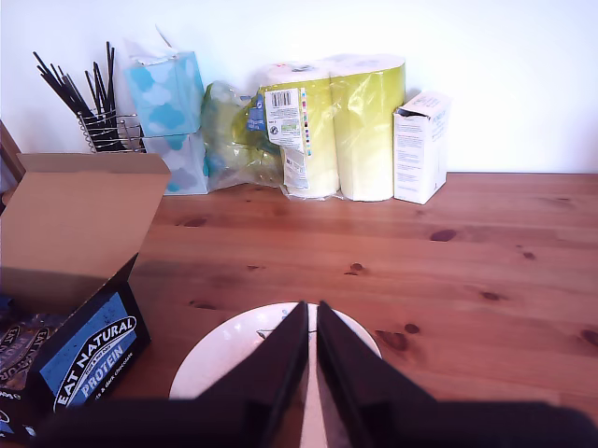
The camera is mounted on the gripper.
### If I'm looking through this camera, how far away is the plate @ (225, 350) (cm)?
That's 43.3 cm.

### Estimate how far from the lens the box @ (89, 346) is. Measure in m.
About 0.397 m.

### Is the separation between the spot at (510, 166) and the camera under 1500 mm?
yes

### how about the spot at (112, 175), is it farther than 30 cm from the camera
yes

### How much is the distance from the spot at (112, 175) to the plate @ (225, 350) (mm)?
Close to 265 mm.

